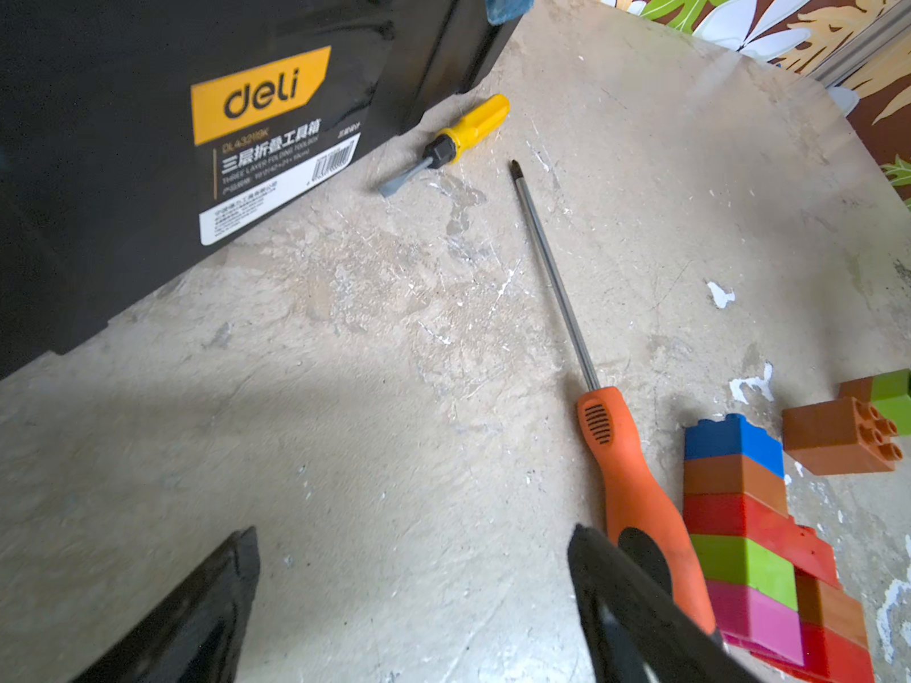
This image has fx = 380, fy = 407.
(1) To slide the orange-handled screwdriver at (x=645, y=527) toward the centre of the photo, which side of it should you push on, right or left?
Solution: Right
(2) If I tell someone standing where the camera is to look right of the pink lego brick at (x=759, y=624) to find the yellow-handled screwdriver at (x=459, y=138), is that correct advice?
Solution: No
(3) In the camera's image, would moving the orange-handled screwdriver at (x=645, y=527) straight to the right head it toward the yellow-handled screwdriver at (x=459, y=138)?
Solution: No
